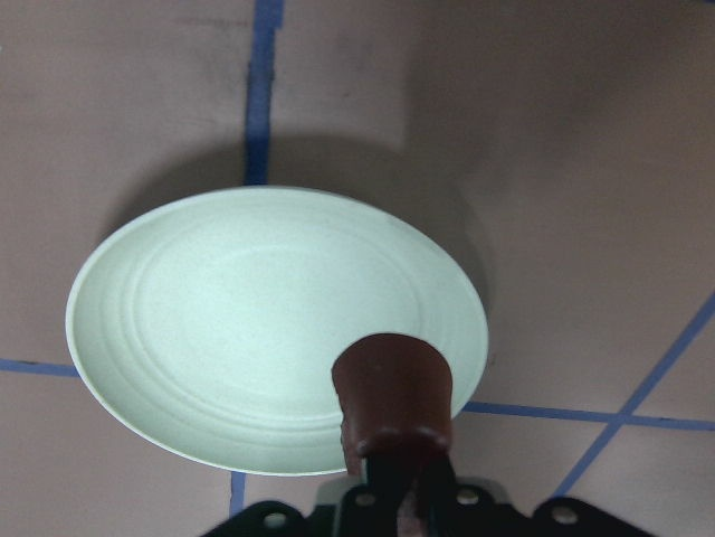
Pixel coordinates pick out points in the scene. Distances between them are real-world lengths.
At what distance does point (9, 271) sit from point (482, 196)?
225 mm

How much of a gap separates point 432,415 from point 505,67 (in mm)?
133

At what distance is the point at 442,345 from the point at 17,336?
0.226 m

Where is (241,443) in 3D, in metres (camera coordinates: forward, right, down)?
(0.313, -0.073, 0.107)

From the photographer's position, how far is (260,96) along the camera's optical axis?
0.649ft

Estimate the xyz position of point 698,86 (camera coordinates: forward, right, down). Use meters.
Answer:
(0.199, 0.130, -0.070)

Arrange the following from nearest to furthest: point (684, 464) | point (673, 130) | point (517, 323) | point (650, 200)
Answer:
point (673, 130)
point (650, 200)
point (517, 323)
point (684, 464)

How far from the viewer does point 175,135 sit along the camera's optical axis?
0.207 metres

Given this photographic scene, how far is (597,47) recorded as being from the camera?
7.46 inches

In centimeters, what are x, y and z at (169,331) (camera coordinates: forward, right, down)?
(26.8, -10.0, 3.3)

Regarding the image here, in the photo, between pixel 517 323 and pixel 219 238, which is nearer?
pixel 219 238

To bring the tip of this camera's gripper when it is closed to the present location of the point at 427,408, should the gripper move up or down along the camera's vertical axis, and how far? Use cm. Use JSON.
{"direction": "up", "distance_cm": 2.2}

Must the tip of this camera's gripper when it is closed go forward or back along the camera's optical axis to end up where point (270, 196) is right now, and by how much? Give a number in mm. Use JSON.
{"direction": "forward", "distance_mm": 39}

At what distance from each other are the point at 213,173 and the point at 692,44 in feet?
0.626

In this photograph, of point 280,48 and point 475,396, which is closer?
point 280,48

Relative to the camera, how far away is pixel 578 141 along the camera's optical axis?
0.697ft

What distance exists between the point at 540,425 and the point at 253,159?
25.0 centimetres

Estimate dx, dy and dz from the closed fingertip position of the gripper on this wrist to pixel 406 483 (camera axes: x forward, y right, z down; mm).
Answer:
(-26, 0, -2)

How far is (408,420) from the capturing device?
0.129 m

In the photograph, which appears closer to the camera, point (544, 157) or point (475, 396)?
point (544, 157)

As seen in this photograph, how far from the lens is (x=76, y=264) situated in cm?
24.5

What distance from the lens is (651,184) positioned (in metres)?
0.226

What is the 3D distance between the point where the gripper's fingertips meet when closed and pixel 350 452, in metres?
0.030

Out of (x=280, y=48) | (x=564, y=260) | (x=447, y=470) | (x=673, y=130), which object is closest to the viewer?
(x=447, y=470)

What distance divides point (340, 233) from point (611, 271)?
137 millimetres

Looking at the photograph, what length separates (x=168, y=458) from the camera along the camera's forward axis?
0.348 metres

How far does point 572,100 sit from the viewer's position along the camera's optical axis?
20.1cm
